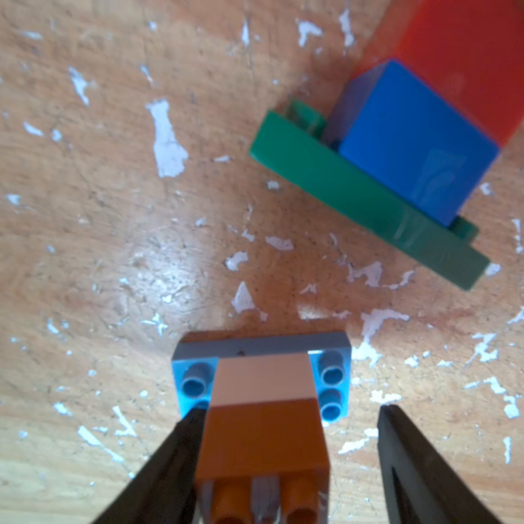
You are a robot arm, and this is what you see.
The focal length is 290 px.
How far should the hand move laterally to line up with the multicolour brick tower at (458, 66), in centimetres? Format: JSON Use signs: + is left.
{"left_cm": -3.2}
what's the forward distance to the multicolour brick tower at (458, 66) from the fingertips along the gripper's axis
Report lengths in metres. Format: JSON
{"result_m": 0.005}
